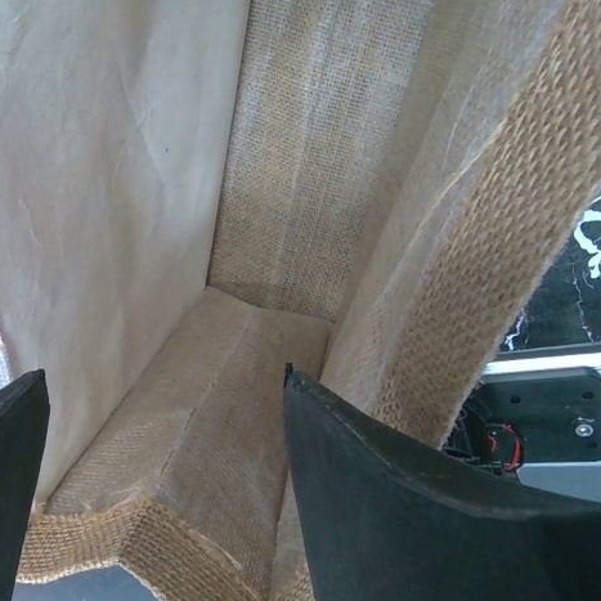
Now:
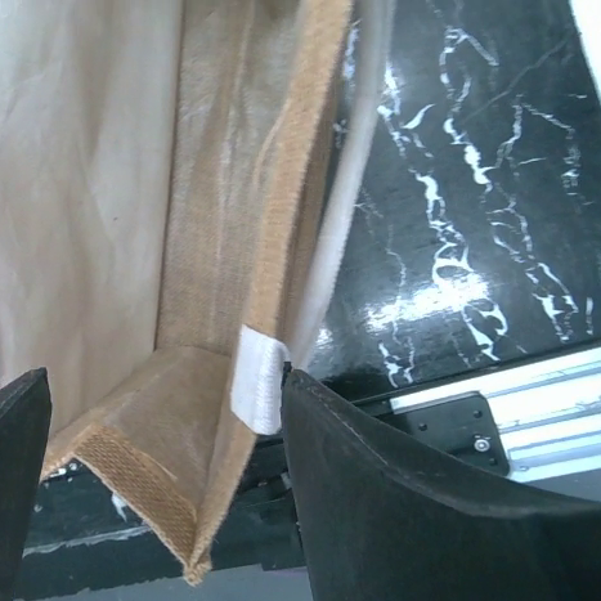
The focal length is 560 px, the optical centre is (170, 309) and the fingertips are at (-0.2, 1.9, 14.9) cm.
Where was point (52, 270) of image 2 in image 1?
[85, 251]
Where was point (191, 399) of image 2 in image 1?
[255, 409]
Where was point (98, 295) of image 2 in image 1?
[143, 250]
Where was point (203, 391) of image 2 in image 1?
[269, 388]
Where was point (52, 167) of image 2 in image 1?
[81, 109]
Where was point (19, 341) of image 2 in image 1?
[46, 364]
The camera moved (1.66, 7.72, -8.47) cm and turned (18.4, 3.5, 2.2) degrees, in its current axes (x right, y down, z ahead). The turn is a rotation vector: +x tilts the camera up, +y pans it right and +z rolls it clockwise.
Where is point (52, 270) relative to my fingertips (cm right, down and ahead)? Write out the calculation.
Same point in image 1: (85, 251)
Lens distortion: small
Without the rotation = (85, 251) rotated by (-18.4, -3.5, -2.2) degrees = (49, 438)
Disparity in y = 438 - 270 = 168 px
Pixels from centre = 438 - 309 = 129 px
Depth = (focal length · move down - pixels from centre · move ahead) / disparity = (560 · 7.72 - 129 · (-8.47)) / 168 = (4323.2 - (-1092.63)) / 168 = 5415.83 / 168 = 32.2 cm
Right of the camera = (x - centre x) · depth / focal length = (52 - 170) · 32.2 / 560 = -6.8 cm
Down from the camera = (y - centre y) · depth / focal length = (270 - 309) · 32.2 / 560 = -2.2 cm
Offset = (right, down, depth) - fingertips = (-6.8, -2.2, 32.2) - (-0.2, 1.9, 14.9) = (-6.6, -4.1, 17.3) cm
Between the fingers? no
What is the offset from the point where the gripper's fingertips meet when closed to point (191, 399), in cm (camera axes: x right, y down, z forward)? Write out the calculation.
Same point in image 1: (255, 409)
Lens distortion: small
Without the rotation = (255, 409) rotated by (-18.4, -3.5, -2.2) degrees = (236, 608)
Disparity in y = 608 - 399 = 209 px
Pixels from centre = 608 - 309 = 299 px
Depth = (focal length · move down - pixels from centre · move ahead) / disparity = (560 · 7.72 - 299 · (-8.47)) / 209 = (4323.2 - (-2532.53)) / 209 = 6855.73 / 209 = 32.8 cm
Right of the camera = (x - centre x) · depth / focal length = (191 - 170) · 32.8 / 560 = 1.2 cm
Down from the camera = (y - centre y) · depth / focal length = (399 - 309) · 32.8 / 560 = 5.3 cm
Offset = (right, down, depth) - fingertips = (1.2, 5.3, 32.8) - (-0.2, 1.9, 14.9) = (1.4, 3.4, 17.9) cm
Between the fingers? no
